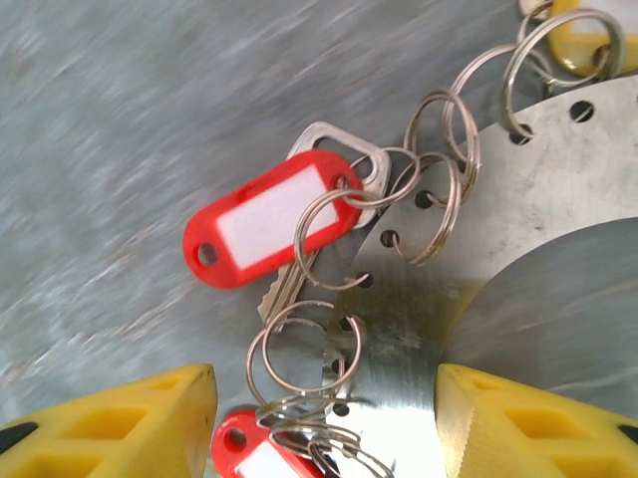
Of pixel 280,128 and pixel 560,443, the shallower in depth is pixel 560,443.
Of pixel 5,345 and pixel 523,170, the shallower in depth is pixel 523,170.
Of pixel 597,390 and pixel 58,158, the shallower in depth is pixel 597,390.
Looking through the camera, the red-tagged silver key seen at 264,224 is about 9.3 centimeters away.
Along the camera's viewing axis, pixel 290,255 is 9.3 centimeters out.
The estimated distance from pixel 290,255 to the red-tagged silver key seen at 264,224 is 1.0 centimeters.
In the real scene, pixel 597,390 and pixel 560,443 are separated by 3.7 centimeters, point to point.
